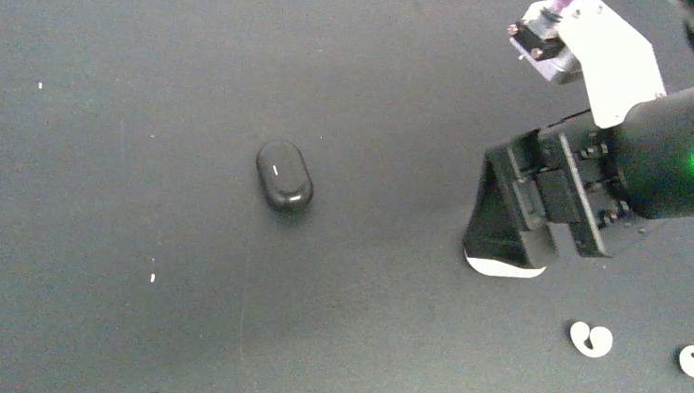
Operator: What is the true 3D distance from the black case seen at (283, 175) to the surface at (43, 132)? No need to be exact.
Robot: approx 22 cm
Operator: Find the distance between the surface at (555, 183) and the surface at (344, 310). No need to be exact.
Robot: Just about 18 cm.
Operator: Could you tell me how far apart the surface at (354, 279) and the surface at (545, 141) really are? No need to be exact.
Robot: Just about 18 cm.
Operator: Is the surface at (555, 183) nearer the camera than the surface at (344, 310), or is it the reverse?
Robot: The surface at (555, 183) is nearer.
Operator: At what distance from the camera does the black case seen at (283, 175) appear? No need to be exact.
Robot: Estimated at 33 cm.
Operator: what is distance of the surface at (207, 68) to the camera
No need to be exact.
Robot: 41 cm from the camera.
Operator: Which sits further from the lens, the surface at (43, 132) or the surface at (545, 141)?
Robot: It would be the surface at (43, 132).
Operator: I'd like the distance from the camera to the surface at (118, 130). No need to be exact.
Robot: 36 cm from the camera.
